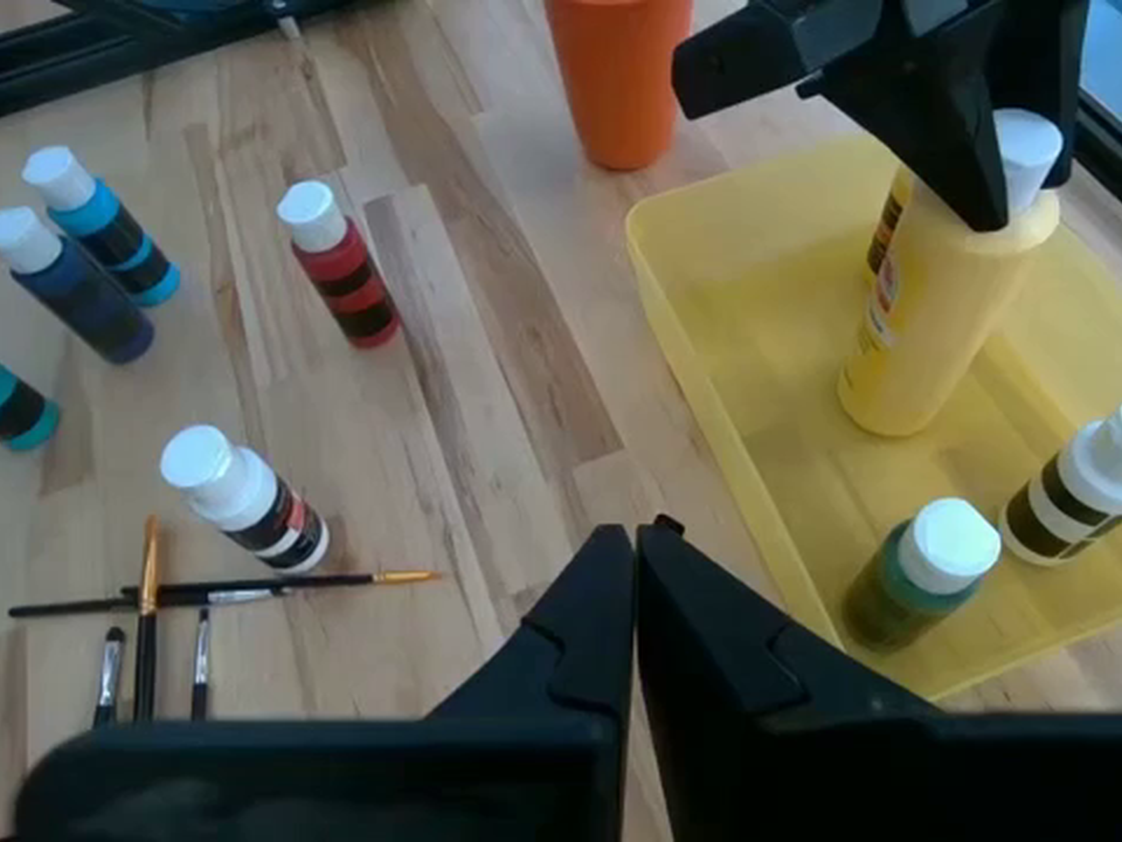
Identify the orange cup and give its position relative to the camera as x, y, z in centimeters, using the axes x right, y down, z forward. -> (2.4, -19.5, 38.0)
